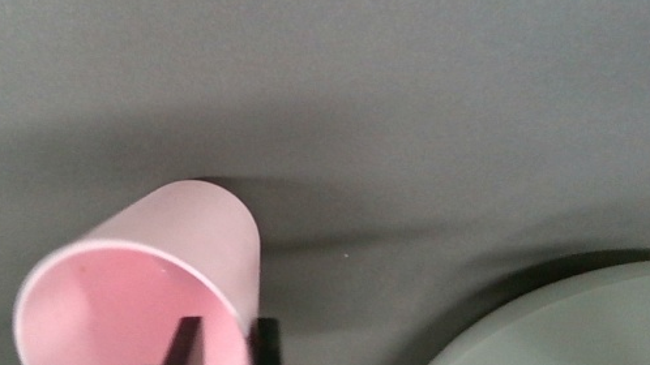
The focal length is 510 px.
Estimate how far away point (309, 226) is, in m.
0.23
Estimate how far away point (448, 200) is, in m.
0.22
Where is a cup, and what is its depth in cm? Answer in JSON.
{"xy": [155, 280], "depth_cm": 21.3}
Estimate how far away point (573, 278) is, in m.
0.21
